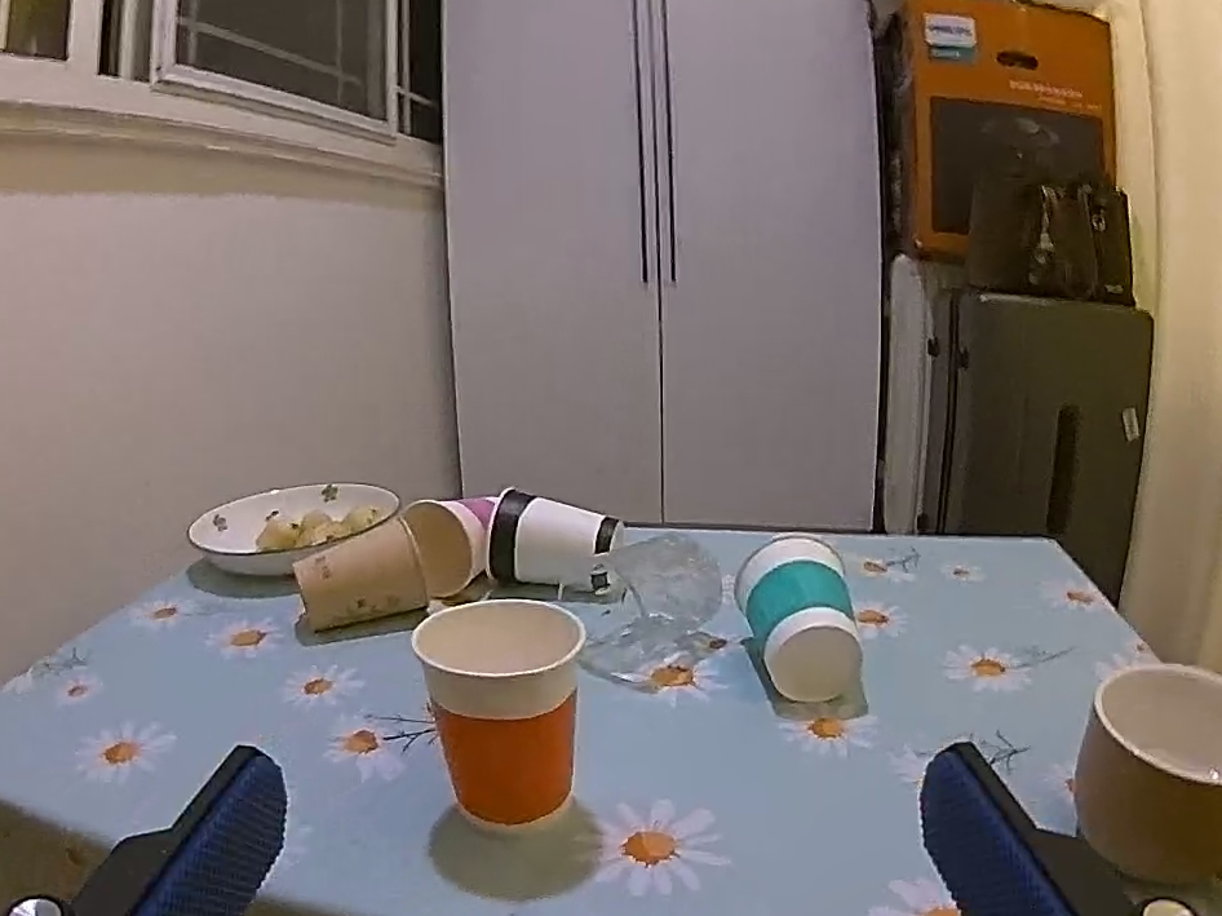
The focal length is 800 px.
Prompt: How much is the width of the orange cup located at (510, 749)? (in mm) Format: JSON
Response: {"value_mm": 62}

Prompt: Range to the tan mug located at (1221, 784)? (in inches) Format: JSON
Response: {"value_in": 8.7}

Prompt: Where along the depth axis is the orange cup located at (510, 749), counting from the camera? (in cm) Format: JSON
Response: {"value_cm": 32.0}

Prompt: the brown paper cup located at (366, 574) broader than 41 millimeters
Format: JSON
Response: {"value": true}

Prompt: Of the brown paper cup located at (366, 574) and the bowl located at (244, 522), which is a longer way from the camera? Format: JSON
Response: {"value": "bowl"}

